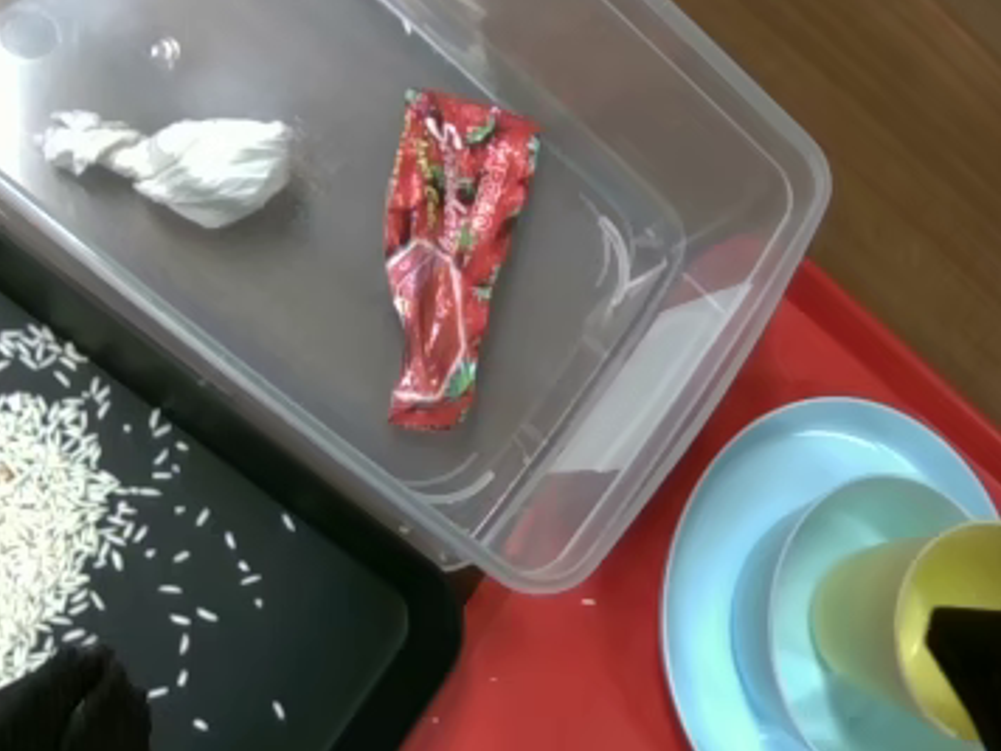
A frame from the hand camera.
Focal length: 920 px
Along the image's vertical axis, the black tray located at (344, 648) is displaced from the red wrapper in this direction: down.
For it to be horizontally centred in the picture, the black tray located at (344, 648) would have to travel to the right.
